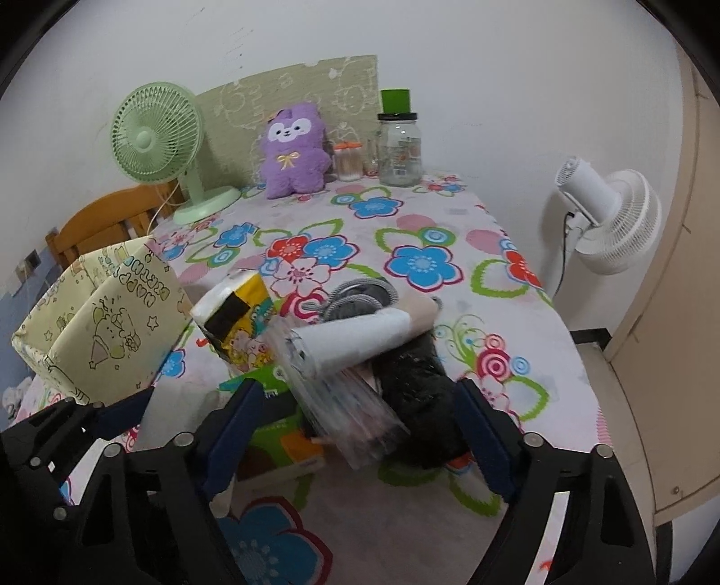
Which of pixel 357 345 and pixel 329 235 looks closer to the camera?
pixel 357 345

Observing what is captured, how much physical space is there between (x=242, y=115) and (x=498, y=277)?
0.64 metres

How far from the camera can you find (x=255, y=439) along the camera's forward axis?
133 mm

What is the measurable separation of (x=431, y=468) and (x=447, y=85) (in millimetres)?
666

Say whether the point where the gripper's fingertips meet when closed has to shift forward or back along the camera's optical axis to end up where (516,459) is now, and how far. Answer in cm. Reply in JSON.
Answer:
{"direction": "back", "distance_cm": 6.7}

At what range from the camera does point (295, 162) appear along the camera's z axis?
0.46 metres

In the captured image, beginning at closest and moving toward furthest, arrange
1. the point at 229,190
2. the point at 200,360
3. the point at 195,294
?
1. the point at 200,360
2. the point at 195,294
3. the point at 229,190

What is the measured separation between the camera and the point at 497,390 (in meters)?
0.17

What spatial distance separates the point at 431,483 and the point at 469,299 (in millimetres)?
162

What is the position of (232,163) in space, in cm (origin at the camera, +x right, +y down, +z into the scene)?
(-31.3, -36.4, 57.5)

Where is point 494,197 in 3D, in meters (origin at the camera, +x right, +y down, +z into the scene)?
(0.349, -0.282, 0.605)

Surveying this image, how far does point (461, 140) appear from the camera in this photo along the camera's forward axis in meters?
0.52

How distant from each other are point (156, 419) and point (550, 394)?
0.821 feet

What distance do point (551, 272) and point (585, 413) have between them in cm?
78.0

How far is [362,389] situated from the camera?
0.12m

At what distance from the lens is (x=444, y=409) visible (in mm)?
127

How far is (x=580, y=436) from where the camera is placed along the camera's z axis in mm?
126

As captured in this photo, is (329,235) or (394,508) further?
(329,235)

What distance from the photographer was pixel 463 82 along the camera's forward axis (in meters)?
0.42

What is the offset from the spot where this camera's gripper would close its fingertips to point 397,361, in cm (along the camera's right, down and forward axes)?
(2.3, -0.5, 3.5)

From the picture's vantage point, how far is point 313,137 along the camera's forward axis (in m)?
0.46

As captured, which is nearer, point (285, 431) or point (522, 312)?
point (285, 431)

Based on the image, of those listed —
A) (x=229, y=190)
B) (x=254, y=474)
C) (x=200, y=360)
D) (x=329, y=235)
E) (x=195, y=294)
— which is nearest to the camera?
(x=254, y=474)

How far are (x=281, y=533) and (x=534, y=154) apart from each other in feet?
2.64

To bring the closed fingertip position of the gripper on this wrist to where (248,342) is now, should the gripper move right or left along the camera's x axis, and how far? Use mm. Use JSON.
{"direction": "left", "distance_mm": 71}

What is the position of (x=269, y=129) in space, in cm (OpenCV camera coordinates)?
(-18.3, -36.9, 46.5)

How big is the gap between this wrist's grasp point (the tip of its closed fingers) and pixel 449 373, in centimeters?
8.2
